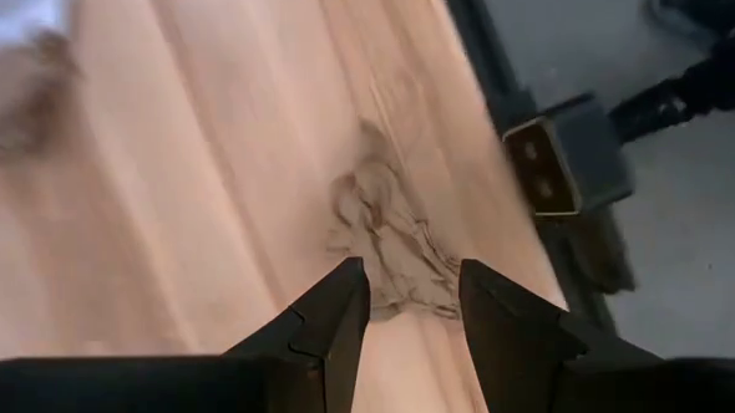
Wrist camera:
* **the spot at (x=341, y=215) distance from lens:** 0.21 meters.
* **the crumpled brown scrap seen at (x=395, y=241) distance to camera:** 0.21 meters.
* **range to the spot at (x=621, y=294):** 0.20 meters.
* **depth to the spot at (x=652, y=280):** 0.21 meters.
